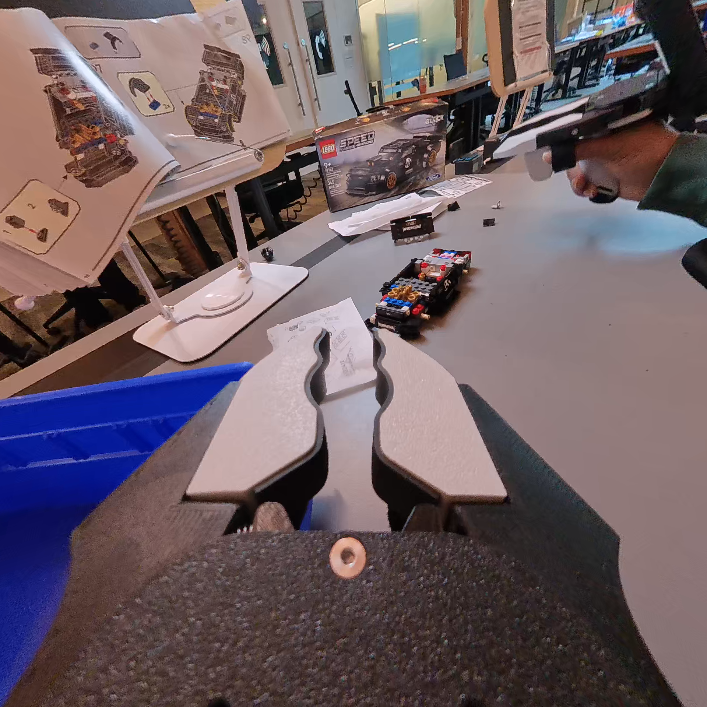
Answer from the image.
Tell which is farther away: the point at (385, 323) or the point at (437, 7).

The point at (437, 7)

does the point at (112, 153) exceed 50 cm in distance from the camera

No

Say the depth of the point at (167, 573). Answer in cm.

4.7 cm

What is the depth value of the point at (229, 285), in cm?

45.7 cm

Report the point-to-point distance between the point at (333, 476) and the point at (112, 153). Answer in cm.

29.6 cm

Let me know the depth of the point at (106, 194). Answer in cm.

22.9 cm

Taking depth into account, what's the distance between the point at (437, 7) and the point at (229, 285), in cm?

715.3 cm

